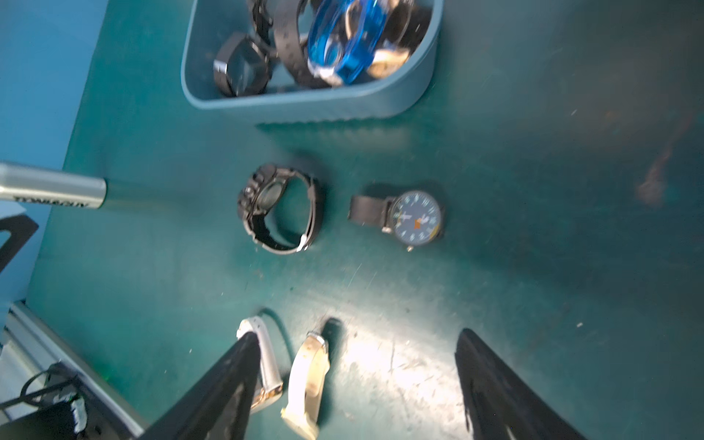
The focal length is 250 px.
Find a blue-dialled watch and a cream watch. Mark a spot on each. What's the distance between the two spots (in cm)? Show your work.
Blue-dialled watch: at (415, 217), depth ≈ 18.9 cm
Cream watch: at (306, 377), depth ≈ 18.6 cm
Gap across the image ≈ 14.0 cm
Depth gap = 18.9 - 18.6 = 0.3 cm
Straight-line distance = √(gap across the image² + depth gap²) = √(14.0² + 0.3²) = 14.0 cm
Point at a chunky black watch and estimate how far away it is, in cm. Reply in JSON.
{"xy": [281, 209], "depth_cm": 25.6}
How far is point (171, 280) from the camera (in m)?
0.304
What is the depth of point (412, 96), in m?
0.195
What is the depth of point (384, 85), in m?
0.160
